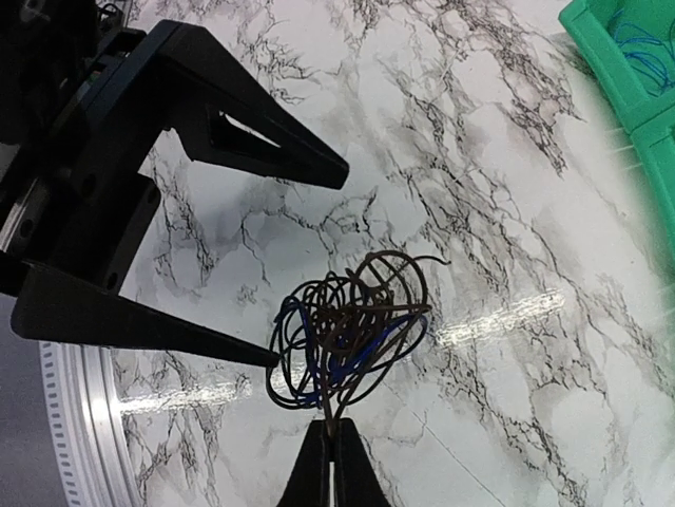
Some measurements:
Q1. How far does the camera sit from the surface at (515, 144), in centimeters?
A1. Approximately 22.8 centimeters

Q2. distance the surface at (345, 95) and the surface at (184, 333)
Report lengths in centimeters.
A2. Approximately 23.9 centimeters

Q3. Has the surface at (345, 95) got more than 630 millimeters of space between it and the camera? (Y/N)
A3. N

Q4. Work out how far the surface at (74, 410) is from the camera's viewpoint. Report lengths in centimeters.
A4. Approximately 27.0 centimeters

